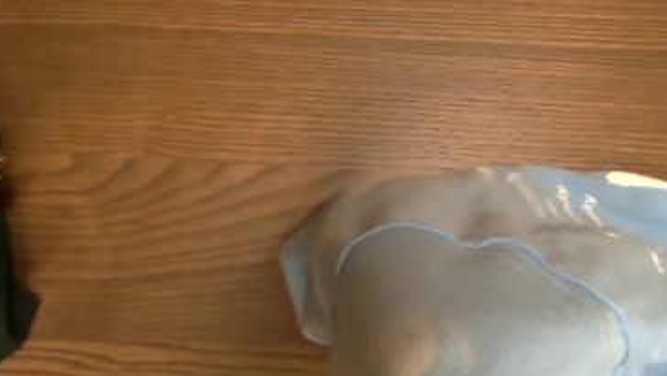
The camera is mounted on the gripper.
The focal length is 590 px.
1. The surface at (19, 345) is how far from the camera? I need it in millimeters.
About 398 mm from the camera.
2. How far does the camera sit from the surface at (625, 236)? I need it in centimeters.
Roughly 37.7 cm from the viewpoint.
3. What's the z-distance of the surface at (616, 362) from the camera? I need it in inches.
Close to 14.7 in.
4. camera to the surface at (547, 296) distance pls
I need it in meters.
Somewhere near 0.377 m.
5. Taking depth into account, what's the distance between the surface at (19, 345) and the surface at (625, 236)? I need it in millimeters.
Around 402 mm, point to point.
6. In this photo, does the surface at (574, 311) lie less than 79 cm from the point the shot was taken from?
yes
